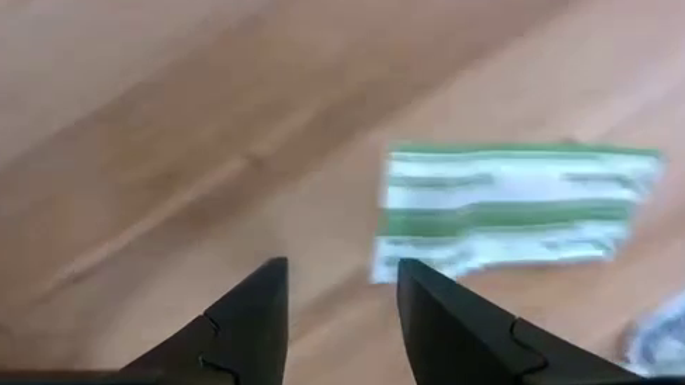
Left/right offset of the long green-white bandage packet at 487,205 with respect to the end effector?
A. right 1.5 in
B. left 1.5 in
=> A
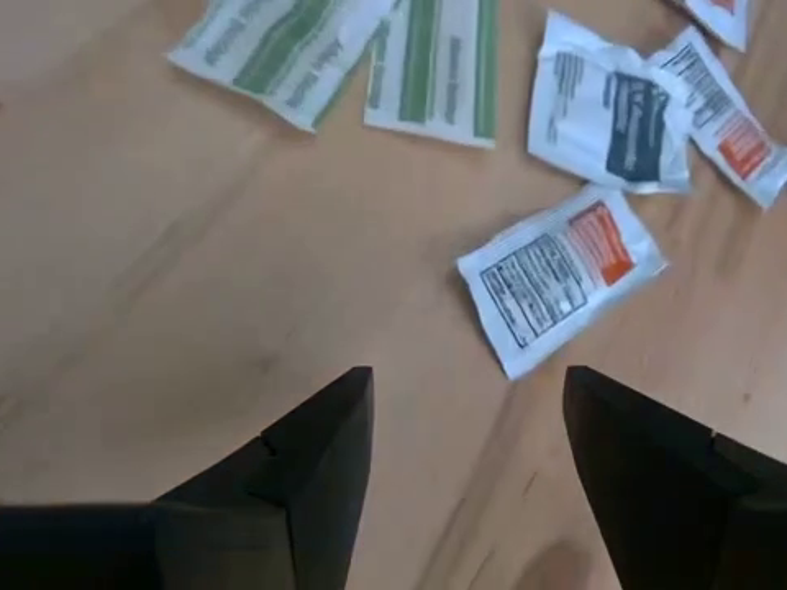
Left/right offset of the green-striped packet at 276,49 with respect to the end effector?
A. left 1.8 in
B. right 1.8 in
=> A
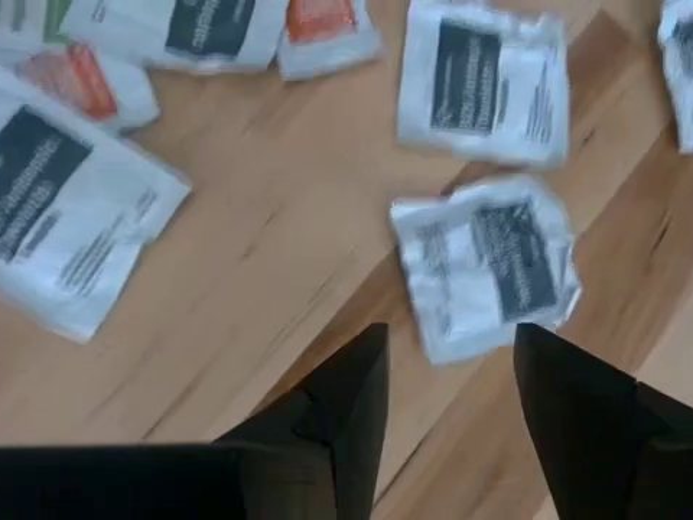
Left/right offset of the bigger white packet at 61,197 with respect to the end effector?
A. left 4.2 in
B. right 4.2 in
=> A
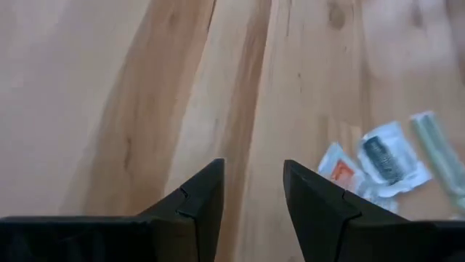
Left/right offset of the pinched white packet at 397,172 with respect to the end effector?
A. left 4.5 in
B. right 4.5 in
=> B
